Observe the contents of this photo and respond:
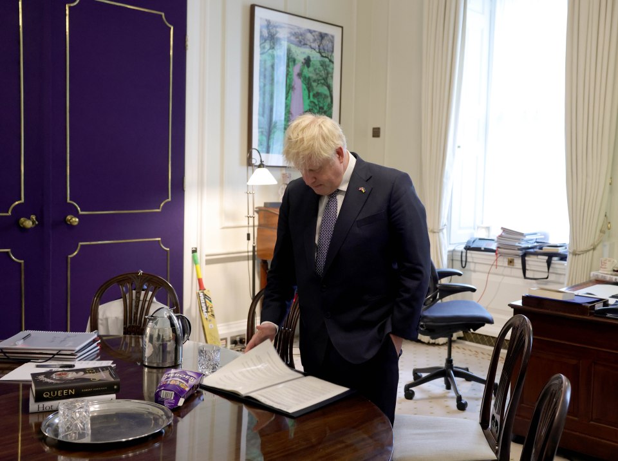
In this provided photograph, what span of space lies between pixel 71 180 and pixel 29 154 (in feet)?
0.89

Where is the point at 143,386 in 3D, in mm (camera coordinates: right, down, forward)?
(-468, 441, 1754)

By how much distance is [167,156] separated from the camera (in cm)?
415

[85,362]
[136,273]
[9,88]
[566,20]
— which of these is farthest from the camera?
[566,20]

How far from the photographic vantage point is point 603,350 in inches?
111

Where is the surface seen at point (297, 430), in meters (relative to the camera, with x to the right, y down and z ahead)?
(-0.03, 0.47, 1.47)

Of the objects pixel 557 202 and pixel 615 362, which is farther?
pixel 557 202

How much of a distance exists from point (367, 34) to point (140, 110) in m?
2.32

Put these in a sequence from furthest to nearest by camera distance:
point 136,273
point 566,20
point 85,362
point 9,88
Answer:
1. point 566,20
2. point 9,88
3. point 136,273
4. point 85,362

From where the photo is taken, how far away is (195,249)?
4340 mm

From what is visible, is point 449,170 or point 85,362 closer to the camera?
point 85,362

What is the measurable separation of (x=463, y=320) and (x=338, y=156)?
1965 mm

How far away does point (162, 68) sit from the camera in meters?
4.07

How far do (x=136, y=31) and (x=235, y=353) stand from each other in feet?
8.43

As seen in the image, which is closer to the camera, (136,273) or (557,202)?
(136,273)

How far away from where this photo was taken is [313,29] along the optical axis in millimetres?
5055

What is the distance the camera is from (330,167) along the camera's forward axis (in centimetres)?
198

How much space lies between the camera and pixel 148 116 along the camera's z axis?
4.02 meters

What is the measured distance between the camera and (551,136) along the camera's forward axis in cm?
457

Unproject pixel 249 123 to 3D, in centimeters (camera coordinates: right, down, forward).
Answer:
(-45, -80, 468)

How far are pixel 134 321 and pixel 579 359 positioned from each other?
2028 millimetres

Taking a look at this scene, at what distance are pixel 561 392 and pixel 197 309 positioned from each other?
342 centimetres

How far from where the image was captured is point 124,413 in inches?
60.1
